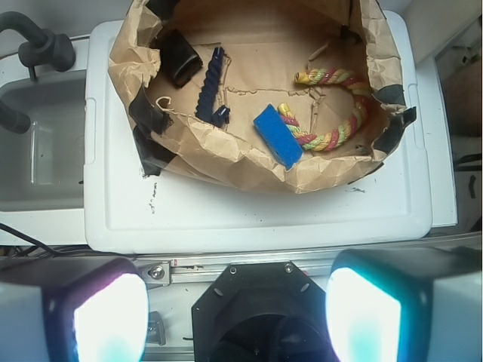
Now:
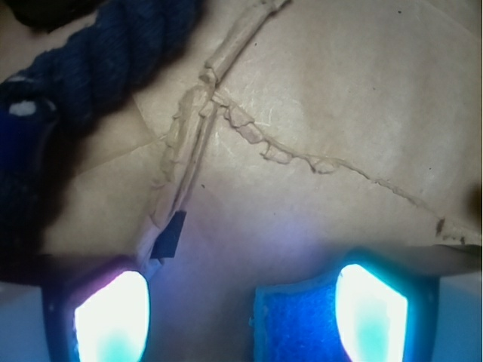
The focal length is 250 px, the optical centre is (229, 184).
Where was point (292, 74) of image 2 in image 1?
[238, 75]
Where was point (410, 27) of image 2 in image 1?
[260, 52]
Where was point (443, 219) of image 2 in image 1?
[288, 91]
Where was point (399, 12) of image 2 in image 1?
[257, 50]
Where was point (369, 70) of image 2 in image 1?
[254, 67]
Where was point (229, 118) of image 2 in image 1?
[229, 90]
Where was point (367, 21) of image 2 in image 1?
[250, 57]
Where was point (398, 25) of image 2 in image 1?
[257, 54]
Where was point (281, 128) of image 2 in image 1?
[240, 87]
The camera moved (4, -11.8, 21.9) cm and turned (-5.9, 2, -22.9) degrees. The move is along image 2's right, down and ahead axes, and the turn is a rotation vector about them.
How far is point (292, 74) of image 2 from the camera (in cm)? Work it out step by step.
In image 1: (238, 75)
Lens distortion: small
With the camera's turn undone = (238, 75) rotated by (5.9, -2, 22.9) degrees = (279, 55)
Parallax in y = 55 - 74 = -19 px
Pixels from centre = 55 - 184 = -129 px
Depth = (focal length * move down - pixels from centre * move ahead) / parallax = (250 * (-11.8) - (-129) * 21.9) / (-19) = (-2950 - (-2825.1)) / (-19) = -124.9 / (-19) = 6.6 cm
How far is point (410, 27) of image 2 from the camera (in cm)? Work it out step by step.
In image 1: (260, 52)
Lens distortion: too large to triangulate
Depth ~ 6.9 cm
